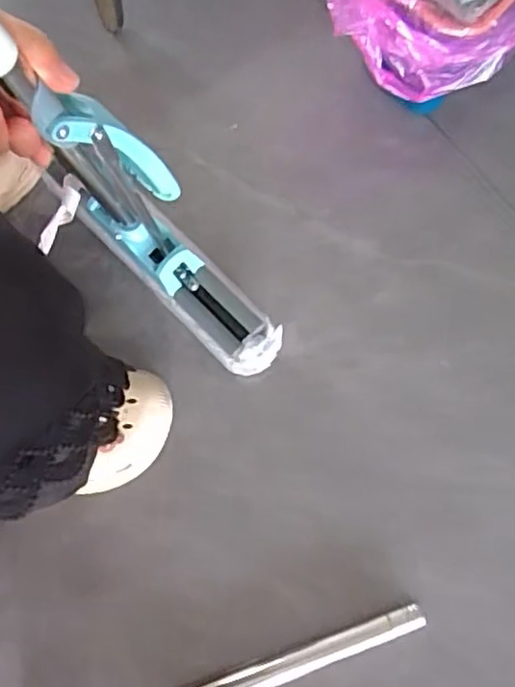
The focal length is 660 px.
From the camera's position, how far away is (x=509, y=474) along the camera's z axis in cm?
65.3

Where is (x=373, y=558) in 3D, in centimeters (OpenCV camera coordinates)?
(10.9, 20.0, 62.8)

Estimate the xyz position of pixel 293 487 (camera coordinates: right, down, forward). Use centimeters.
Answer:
(3.4, 13.9, 64.9)

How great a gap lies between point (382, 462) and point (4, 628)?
0.381 m

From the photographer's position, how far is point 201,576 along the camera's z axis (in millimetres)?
621

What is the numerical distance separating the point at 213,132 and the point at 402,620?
533 mm

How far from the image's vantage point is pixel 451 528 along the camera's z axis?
2.094 feet

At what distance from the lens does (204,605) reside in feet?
2.004

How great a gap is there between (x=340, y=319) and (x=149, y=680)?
0.379m

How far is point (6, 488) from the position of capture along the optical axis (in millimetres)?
240

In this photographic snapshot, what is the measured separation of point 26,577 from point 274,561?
228 millimetres

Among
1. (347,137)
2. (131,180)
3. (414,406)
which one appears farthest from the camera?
(347,137)

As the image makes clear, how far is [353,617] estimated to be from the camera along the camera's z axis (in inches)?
23.87

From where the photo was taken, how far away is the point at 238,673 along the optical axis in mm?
589

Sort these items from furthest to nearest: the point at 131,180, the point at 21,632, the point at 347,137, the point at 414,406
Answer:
1. the point at 347,137
2. the point at 414,406
3. the point at 21,632
4. the point at 131,180

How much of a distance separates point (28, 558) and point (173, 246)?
0.316 meters

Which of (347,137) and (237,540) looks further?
(347,137)

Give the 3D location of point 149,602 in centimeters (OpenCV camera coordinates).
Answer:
(-9.9, 23.4, 60.8)

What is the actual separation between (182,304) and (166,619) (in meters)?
0.285

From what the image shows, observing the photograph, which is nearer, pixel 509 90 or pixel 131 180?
pixel 131 180

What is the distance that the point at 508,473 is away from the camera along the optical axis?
652mm

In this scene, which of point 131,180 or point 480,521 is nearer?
point 131,180

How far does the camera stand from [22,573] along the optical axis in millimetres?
607
